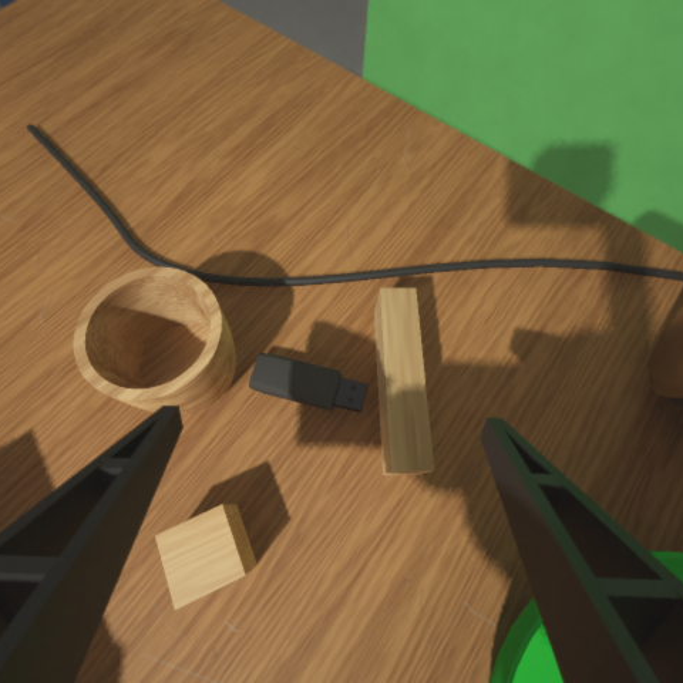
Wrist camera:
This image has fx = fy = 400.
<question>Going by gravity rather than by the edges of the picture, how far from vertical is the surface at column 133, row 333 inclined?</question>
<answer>6 deg</answer>
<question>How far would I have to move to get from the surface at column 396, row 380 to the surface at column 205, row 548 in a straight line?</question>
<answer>9 centimeters</answer>
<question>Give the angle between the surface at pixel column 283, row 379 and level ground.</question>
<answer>0 deg</answer>
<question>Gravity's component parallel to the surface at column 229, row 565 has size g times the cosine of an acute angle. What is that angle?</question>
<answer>90 deg</answer>
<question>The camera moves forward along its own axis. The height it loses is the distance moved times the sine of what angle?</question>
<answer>68 deg</answer>
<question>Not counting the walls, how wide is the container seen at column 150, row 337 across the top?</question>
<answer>4 centimeters</answer>
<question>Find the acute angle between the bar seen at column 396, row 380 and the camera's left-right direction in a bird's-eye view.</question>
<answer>89 deg</answer>
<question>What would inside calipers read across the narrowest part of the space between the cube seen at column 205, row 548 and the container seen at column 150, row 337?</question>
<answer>4 centimeters</answer>
